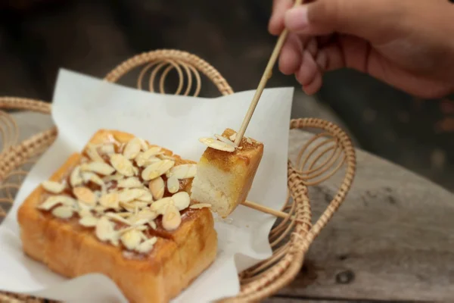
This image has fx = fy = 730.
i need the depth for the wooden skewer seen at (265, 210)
45.1 centimeters.
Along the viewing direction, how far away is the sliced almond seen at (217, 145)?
40.4 centimeters.
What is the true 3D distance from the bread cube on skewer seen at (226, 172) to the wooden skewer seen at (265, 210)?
5.8 centimeters.
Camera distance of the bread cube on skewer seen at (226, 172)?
40.5 centimeters.
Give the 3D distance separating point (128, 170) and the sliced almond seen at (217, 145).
8.2 centimeters.
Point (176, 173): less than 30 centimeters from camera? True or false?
False.
